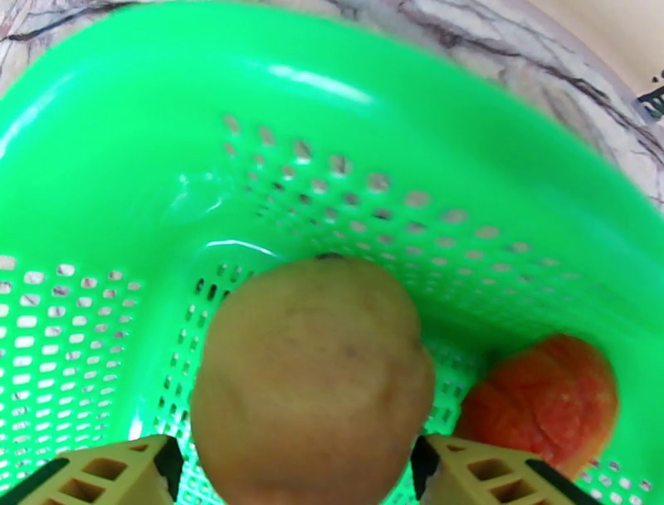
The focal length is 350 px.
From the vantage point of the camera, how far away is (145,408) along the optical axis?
5.98 inches

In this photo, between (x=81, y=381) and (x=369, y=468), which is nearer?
(x=369, y=468)

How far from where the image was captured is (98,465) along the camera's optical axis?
0.060 metres

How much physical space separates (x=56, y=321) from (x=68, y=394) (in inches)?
1.60

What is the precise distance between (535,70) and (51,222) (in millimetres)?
204

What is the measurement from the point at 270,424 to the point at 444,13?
175 mm

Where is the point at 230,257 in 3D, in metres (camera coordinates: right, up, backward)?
(-0.033, 0.000, -0.143)

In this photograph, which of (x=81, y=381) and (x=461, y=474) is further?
(x=81, y=381)

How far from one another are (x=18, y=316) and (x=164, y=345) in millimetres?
75

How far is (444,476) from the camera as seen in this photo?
66 mm

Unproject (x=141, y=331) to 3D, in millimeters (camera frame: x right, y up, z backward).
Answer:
(-79, -34, -147)

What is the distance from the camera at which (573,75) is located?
11.6 cm

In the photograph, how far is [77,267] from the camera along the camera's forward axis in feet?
0.337

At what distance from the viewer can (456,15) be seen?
0.394 feet

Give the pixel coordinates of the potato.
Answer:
(311, 375)

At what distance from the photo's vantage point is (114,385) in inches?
5.62

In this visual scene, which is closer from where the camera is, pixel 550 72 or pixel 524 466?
pixel 524 466

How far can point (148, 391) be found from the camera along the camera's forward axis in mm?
151
